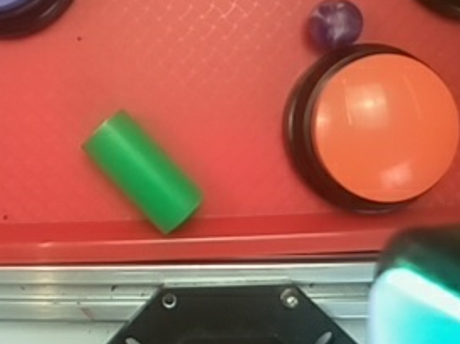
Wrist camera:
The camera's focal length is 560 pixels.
[request] Seen from the reverse side of a transparent slide of this photo, which side of the orange-domed button at pixel <386, 128> is the green cylinder at pixel <146, 172> on: right or left?
Options: right | left
[reply] right
[request] Swinging the camera to the left, is the green cylinder at pixel <146, 172> lost from view later or earlier than the middle of the current shot?
Options: later | earlier
[reply] later
[request] Pulling the orange-domed button at pixel <386, 128> to centre it in the picture: is the leading edge its left or right side?
Options: right | left
[reply] left
[request] Suppose a sheet of paper hides the photo's left half. Would most of the small dark purple ball at pixel <336, 19> be hidden?
Options: yes | no
[reply] no
